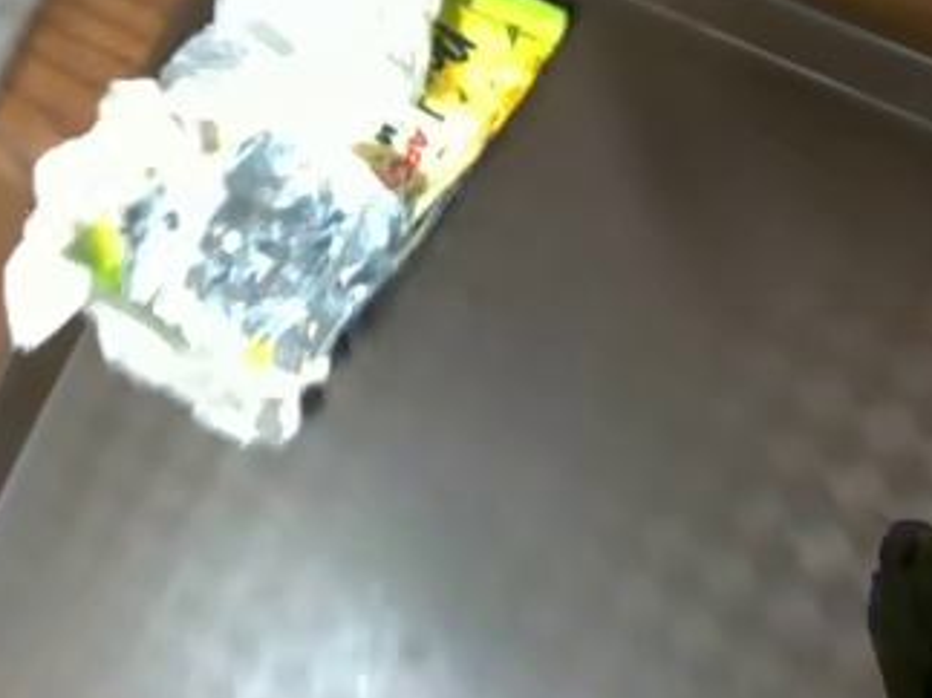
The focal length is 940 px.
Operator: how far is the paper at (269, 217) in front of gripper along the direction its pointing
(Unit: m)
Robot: The paper at (269, 217) is 0.161 m ahead.
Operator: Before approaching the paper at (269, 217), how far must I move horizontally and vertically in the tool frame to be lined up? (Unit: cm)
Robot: It's 3.3 cm left and 2.1 cm down.
